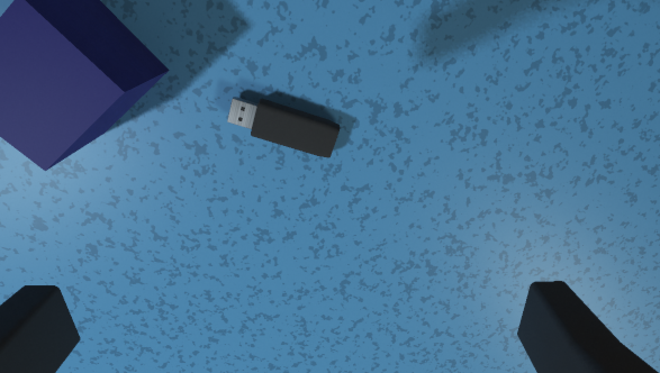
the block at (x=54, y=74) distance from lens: 5.7 inches
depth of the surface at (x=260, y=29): 7.2 inches
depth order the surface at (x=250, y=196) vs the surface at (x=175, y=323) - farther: The surface at (x=175, y=323)
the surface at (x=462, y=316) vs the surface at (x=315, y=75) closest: The surface at (x=315, y=75)
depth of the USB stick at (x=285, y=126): 7.5 inches
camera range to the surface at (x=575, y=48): 7.4 inches
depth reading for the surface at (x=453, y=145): 8.2 inches
